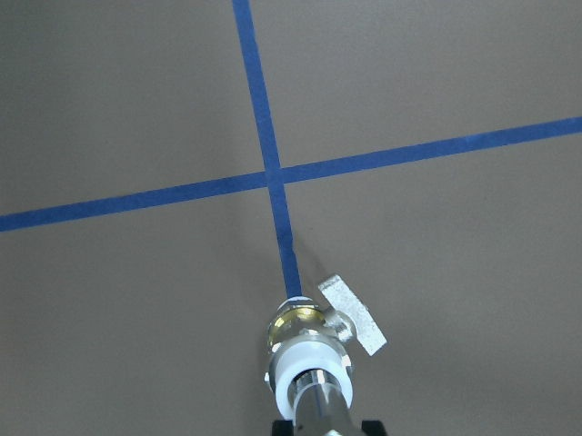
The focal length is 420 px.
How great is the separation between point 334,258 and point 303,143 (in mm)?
75

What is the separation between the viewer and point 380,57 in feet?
0.837

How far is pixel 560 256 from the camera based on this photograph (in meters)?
0.269

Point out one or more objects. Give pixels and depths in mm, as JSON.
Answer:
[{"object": "silver pipe", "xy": [315, 396], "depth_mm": 160}, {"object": "PPR valve", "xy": [306, 331], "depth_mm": 202}]

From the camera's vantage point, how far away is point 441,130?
26.0 centimetres

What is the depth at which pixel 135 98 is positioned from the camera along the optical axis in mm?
255

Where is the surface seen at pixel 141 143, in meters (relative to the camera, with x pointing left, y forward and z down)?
(0.092, 0.258, -0.045)

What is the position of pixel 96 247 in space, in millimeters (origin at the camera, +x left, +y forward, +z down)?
(122, 263, 20)

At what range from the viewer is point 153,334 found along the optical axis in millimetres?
269

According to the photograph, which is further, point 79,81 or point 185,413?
point 185,413

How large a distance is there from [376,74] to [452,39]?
51 mm

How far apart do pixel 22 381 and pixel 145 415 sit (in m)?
0.083

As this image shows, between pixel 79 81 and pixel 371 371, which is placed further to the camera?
pixel 371 371

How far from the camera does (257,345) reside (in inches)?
10.67

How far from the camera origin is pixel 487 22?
0.254 metres

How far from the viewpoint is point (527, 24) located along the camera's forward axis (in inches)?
10.04

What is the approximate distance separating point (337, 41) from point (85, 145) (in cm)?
16.6
